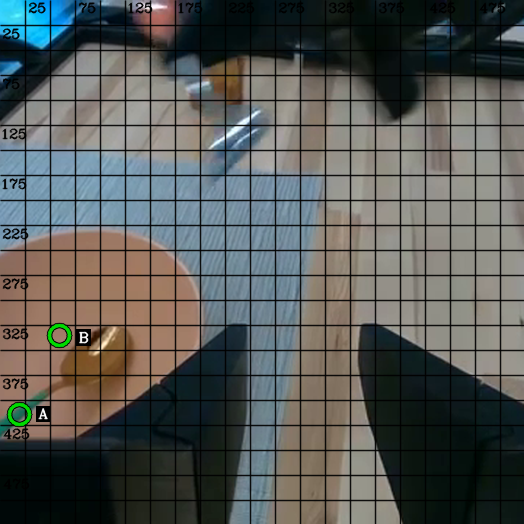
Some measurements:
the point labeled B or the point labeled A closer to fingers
The point labeled A.
